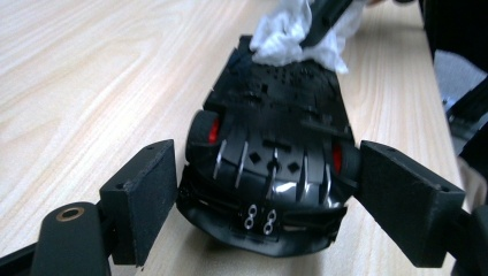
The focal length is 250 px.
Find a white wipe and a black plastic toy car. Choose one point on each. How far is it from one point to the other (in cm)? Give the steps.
White wipe: pixel (283, 27), depth ≈ 13.7 cm
Black plastic toy car: pixel (268, 186), depth ≈ 7.7 cm
Difference across the image ≈ 7.8 cm
Depth difference = 13.7 - 7.7 = 6.0 cm
Total distance = √(difference across the image² + depth difference²) = √(7.8² + 6.0²) = 9.8 cm
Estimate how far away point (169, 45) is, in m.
0.19
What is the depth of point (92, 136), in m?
0.14
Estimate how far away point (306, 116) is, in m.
0.10
